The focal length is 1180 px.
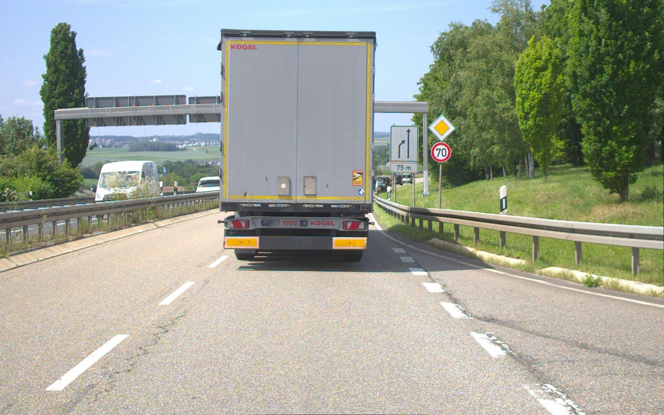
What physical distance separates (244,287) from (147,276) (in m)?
2.32

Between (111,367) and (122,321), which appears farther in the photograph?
(122,321)

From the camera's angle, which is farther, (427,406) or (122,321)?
(122,321)

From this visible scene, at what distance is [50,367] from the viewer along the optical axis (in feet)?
31.8

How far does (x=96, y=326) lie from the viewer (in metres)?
12.4

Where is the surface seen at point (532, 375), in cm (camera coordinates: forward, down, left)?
(963, 139, -165)

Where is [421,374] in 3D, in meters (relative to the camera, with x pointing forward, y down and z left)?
(9.59, 1.37, -0.74)

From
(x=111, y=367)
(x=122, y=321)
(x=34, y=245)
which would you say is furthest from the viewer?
(x=34, y=245)

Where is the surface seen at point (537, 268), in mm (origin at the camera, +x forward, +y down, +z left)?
(19643, 1074, -3439)

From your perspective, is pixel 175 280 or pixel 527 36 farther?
pixel 527 36

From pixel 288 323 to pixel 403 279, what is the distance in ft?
20.0

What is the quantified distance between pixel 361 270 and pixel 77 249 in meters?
7.39

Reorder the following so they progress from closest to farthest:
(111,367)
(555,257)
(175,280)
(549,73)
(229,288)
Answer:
(111,367) → (229,288) → (175,280) → (555,257) → (549,73)

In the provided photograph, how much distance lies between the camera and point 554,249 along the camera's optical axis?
22253 mm

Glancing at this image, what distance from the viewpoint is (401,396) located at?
8614 mm

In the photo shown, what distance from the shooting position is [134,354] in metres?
10.5

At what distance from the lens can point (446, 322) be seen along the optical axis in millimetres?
13090

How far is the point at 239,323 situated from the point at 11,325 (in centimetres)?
240

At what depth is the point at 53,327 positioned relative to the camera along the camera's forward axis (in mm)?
12303

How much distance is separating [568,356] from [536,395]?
2046mm

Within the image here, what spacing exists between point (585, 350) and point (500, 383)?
218 cm

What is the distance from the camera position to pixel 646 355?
35.1ft

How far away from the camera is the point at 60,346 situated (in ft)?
35.9
